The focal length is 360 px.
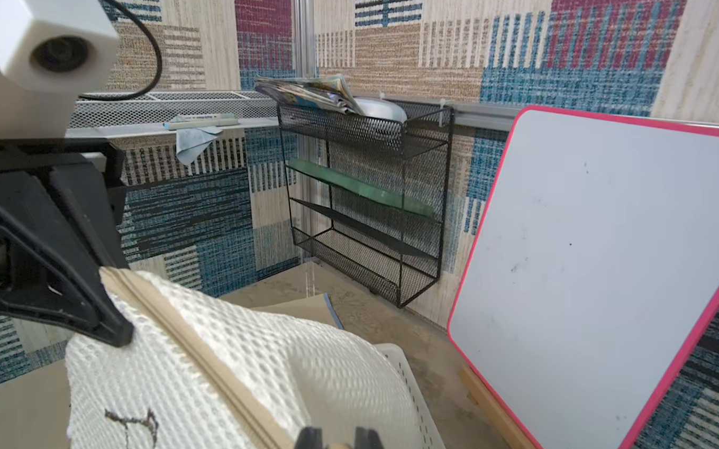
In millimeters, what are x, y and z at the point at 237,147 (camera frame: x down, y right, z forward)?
(-156, -270, 783)

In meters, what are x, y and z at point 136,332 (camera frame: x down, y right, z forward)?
(0.044, -0.097, 0.147)

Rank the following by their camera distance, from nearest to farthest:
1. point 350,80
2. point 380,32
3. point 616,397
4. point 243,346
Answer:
1. point 243,346
2. point 616,397
3. point 380,32
4. point 350,80

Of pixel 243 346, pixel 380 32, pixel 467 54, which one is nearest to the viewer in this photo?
pixel 243 346

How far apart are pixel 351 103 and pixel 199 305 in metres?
0.429

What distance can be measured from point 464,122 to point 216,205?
536 mm

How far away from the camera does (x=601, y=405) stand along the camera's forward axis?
0.368 metres

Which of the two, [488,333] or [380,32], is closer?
[488,333]

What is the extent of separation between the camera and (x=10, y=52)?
12.1 centimetres

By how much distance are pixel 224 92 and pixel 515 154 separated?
542 millimetres

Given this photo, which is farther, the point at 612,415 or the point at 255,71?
the point at 255,71

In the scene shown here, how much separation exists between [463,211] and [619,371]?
0.335 meters

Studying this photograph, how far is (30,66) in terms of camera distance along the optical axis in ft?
0.413

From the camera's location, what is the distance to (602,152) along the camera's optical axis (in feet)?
1.296

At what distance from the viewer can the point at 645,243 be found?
34.9 centimetres

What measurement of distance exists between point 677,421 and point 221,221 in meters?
0.838

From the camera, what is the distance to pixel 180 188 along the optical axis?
2.361ft

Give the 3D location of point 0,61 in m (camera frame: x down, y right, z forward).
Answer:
(-0.054, -0.129, 0.124)

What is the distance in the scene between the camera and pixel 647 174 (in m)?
0.354

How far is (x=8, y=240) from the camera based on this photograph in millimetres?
155

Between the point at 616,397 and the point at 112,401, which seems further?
the point at 616,397

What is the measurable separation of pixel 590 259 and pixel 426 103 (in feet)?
1.091

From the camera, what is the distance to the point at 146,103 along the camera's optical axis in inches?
23.81
